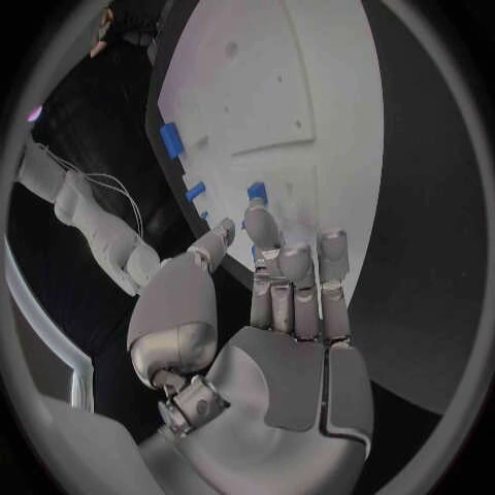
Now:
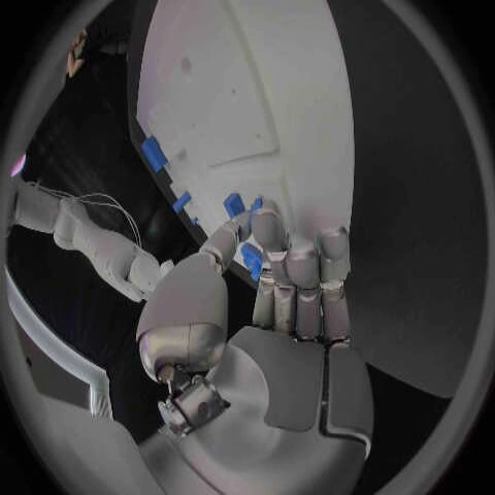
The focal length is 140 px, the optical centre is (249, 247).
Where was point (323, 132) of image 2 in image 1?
[358, 130]
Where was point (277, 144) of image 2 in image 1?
[315, 134]
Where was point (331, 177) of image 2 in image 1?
[361, 173]
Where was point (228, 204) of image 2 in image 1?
[252, 191]
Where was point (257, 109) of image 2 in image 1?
[299, 98]
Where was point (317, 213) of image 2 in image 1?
[343, 209]
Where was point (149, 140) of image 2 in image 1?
[167, 127]
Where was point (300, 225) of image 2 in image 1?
[324, 221]
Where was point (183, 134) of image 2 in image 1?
[209, 118]
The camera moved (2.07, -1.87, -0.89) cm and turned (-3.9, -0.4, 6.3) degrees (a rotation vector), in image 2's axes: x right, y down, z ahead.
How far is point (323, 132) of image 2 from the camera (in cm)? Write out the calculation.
Match in image 1: (358, 130)
Lens distortion: too large to triangulate
Depth ≈ 6.8 cm
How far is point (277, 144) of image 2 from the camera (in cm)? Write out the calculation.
Match in image 1: (315, 134)
Lens distortion: too large to triangulate
Depth ≈ 9.1 cm
